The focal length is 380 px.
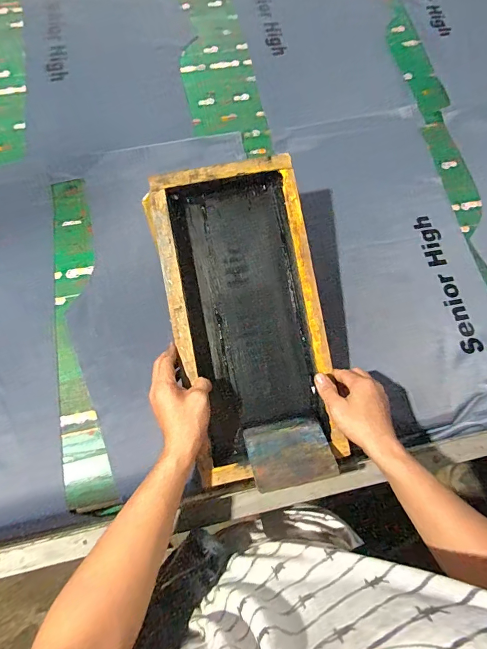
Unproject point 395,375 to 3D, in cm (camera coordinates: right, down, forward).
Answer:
(25.5, 8.5, 64.1)

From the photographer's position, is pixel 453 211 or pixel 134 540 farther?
pixel 453 211

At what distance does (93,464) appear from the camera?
581mm

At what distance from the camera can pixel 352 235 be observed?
29.05 inches

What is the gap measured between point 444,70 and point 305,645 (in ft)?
4.31

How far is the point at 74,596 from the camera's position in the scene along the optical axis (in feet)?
1.19

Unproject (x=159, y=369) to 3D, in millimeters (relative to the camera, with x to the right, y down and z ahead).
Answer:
(-109, 58, 500)

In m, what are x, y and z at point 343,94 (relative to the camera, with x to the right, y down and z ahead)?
(0.219, -0.506, 0.840)

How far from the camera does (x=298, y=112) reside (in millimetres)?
835

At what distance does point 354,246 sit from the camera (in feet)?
2.39

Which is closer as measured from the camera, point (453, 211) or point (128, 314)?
point (128, 314)

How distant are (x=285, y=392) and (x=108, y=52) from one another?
85.8cm

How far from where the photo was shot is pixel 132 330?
657mm

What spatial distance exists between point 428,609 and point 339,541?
26.4cm

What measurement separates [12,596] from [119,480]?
4.483 feet

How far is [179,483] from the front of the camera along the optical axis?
46.0cm

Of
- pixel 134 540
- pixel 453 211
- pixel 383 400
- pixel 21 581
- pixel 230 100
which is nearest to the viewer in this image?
pixel 134 540

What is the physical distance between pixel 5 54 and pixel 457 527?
1.23 meters

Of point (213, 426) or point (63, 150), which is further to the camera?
point (63, 150)

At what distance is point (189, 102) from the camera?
0.83 metres

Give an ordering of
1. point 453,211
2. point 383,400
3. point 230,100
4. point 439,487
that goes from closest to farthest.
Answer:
point 439,487 < point 383,400 < point 453,211 < point 230,100

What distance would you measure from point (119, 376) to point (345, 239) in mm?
480

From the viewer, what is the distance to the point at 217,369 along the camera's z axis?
1.889 feet
